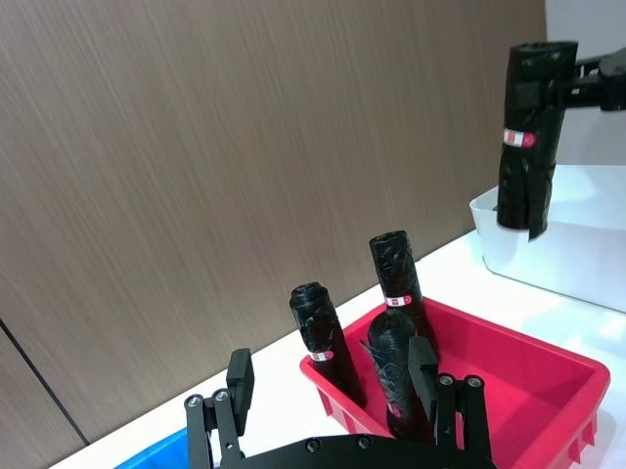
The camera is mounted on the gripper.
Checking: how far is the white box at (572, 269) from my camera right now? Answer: roughly 472 millimeters
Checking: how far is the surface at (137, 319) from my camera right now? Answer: roughly 512 millimeters
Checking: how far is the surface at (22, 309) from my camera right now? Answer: roughly 452 millimeters
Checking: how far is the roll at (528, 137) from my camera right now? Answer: roughly 314 millimeters
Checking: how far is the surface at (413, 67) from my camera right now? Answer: roughly 641 millimeters
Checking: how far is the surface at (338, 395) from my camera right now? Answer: roughly 373 millimeters
